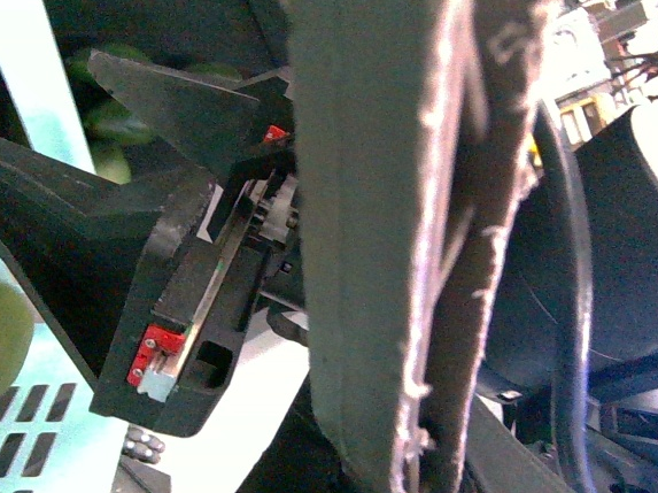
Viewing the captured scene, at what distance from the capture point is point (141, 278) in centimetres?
9.1

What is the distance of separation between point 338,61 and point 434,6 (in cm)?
1.0

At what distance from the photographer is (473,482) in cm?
6.0

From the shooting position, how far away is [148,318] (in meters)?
0.094

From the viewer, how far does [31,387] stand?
234mm

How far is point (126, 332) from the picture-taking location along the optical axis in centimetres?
9.6

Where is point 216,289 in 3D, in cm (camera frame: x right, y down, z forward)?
(-2.5, 0.9, 10.1)

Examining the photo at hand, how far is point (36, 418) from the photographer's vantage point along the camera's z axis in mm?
223

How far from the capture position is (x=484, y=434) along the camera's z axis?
0.218 feet

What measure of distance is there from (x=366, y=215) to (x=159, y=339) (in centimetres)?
6.6

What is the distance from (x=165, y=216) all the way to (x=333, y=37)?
6.3cm

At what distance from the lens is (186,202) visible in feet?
0.321

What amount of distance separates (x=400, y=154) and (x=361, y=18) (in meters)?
0.012

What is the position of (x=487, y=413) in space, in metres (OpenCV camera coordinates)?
(0.025, 0.026, 0.071)

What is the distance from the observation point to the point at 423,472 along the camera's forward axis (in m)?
0.066

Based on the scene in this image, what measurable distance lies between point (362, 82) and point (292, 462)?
0.050 metres

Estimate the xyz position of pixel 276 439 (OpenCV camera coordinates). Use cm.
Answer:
(-0.8, 2.8, 6.6)
